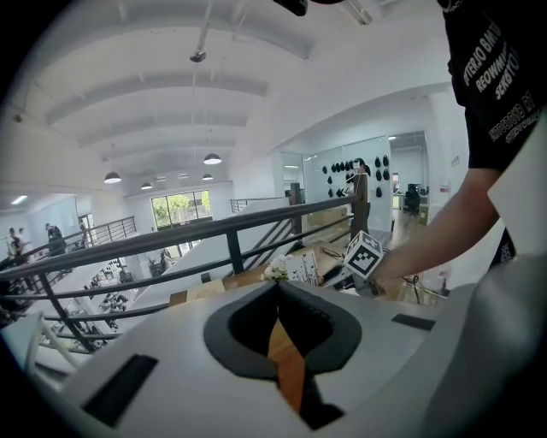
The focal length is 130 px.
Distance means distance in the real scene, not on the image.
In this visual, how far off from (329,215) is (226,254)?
305.4 centimetres

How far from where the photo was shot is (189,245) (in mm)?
6454

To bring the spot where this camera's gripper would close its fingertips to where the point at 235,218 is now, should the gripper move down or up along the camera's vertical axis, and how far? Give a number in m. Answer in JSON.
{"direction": "up", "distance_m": 0.053}

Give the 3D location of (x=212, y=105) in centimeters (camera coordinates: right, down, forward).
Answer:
(-165.4, -296.9, 254.9)

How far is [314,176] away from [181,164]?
17.700 feet

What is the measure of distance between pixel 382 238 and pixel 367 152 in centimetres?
212.3

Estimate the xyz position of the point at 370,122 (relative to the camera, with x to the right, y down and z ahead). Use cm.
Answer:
(168.0, -169.4, 165.8)

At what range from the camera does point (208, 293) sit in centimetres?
43.5

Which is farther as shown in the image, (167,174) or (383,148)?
(167,174)

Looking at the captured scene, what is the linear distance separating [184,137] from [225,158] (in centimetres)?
217.3

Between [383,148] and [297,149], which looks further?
[297,149]

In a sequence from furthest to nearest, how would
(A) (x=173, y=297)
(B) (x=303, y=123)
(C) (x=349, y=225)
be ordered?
1. (C) (x=349, y=225)
2. (B) (x=303, y=123)
3. (A) (x=173, y=297)

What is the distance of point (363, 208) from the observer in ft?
4.898

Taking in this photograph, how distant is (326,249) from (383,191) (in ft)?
9.941

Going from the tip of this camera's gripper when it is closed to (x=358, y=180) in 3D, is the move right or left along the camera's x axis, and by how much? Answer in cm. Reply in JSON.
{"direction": "right", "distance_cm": 103.9}

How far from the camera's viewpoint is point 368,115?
55.50 inches

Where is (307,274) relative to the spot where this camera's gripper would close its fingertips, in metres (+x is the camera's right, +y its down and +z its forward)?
(0.080, 0.100, 0.224)

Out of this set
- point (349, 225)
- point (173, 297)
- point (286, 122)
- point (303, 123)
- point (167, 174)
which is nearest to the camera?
point (173, 297)

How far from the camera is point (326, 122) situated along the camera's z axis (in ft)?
5.549

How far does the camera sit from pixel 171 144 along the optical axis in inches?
137.35

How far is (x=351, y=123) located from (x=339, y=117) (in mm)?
466

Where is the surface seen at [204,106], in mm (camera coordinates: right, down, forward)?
(-1846, -2931, 2490)

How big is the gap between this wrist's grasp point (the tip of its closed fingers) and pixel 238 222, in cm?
59.8

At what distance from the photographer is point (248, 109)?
9.958 feet

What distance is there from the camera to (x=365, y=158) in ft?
9.010

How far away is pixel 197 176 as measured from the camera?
5054 millimetres

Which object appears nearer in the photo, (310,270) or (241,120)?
(310,270)
